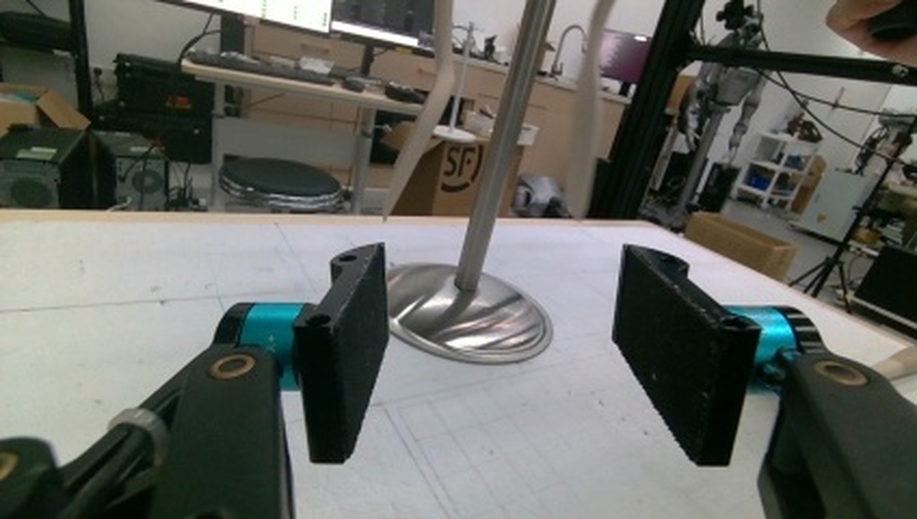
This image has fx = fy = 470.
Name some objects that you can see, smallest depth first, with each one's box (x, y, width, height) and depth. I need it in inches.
wooden desk: [0, 210, 906, 309], 10.8 in
silver metal stand: [387, 0, 169, 363], 13.7 in
black round stool: [218, 158, 126, 54], 48.3 in
black computer tower: [0, 128, 97, 82], 48.5 in
black keyboard: [186, 50, 149, 36], 57.9 in
black computer tower: [93, 132, 76, 80], 58.0 in
wooden desk: [182, 61, 240, 153], 69.0 in
cardboard box: [381, 123, 142, 93], 73.6 in
cardboard box: [686, 212, 110, 69], 77.7 in
cardboard box: [0, 82, 91, 54], 85.6 in
computer monitor: [852, 244, 65, 91], 100.4 in
humanoid robot: [642, 2, 124, 227], 123.4 in
computer monitor: [599, 30, 52, 65], 136.1 in

